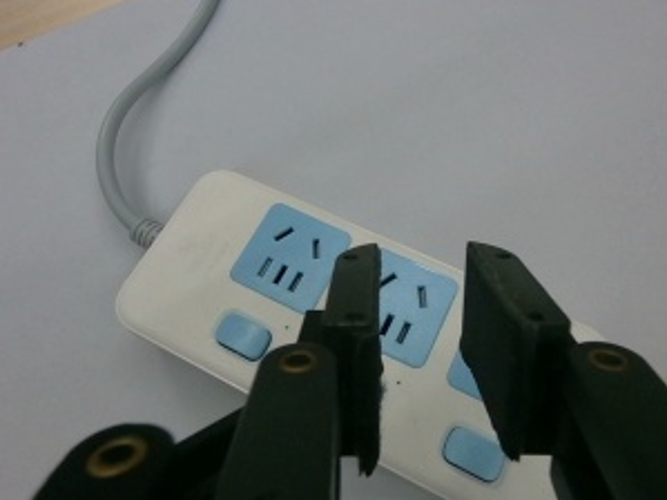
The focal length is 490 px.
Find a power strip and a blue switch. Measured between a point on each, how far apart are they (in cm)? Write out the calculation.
Power strip: at (228, 280), depth: about 17.3 cm
Blue switch: at (244, 335), depth: about 16.4 cm
Gap in the image plane: about 2.0 cm
Depth gap = 17.3 - 16.4 = 0.9 cm
Distance = sqrt(gap in the image plane^2 + depth gap^2) = sqrt(2.0^2 + 0.9^2) = 2.2 cm
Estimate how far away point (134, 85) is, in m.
0.24
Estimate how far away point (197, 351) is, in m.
0.16
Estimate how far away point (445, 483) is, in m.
0.15
